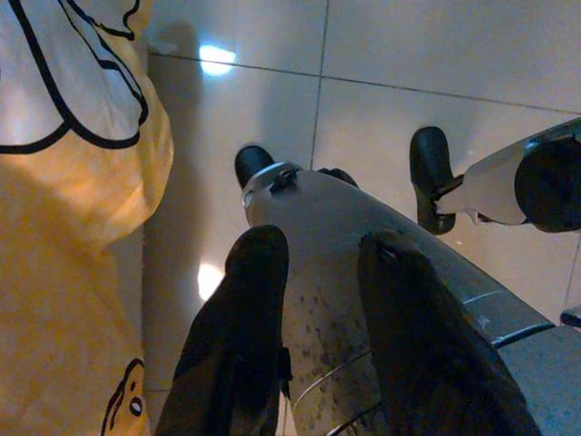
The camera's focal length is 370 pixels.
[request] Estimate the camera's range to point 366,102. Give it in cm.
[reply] 60.1 cm.
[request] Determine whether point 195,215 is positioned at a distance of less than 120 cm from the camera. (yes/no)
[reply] Yes.
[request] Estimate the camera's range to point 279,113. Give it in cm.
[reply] 58.8 cm.
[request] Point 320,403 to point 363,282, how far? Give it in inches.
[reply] 1.5 in.
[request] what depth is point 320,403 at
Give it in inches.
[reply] 3.9 in.
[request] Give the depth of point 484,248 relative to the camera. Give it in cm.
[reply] 68.9 cm.
